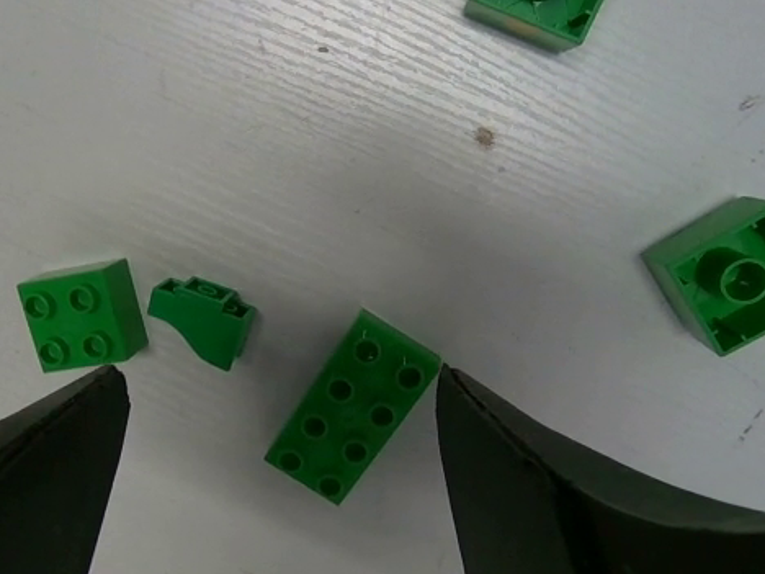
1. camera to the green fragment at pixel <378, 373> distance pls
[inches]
About 8.2 in.
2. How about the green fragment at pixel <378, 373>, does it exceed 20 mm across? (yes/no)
Yes.
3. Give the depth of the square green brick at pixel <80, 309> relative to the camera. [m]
About 0.206 m.
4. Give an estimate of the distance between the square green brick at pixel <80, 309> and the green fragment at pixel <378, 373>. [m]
About 0.098 m.
